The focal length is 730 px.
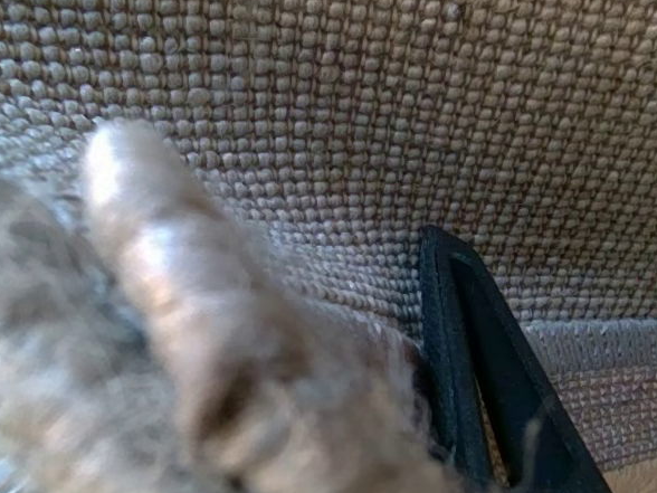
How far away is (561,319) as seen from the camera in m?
0.132

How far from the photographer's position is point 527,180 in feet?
0.404

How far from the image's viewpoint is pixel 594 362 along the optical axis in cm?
13.4

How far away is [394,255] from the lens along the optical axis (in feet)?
0.394

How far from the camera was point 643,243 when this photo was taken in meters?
0.134

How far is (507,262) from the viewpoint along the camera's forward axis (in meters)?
0.125
